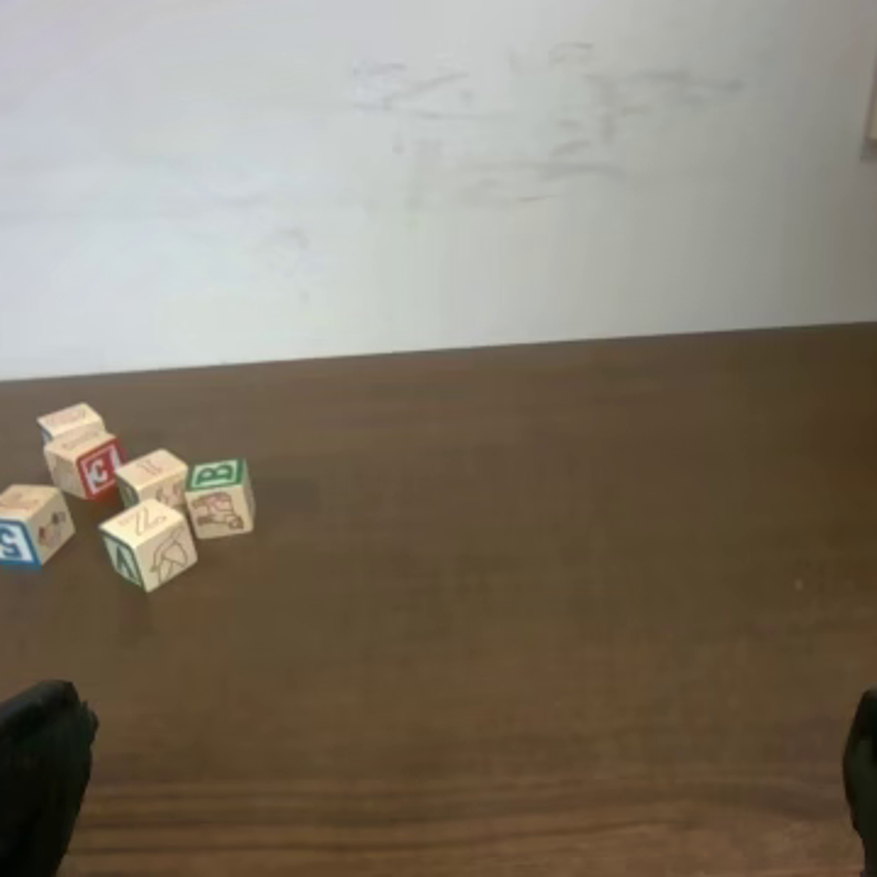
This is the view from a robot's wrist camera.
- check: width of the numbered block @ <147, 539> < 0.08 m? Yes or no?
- yes
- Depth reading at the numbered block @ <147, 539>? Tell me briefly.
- The z-distance from the camera to the numbered block @ <147, 539> is 0.380 m.
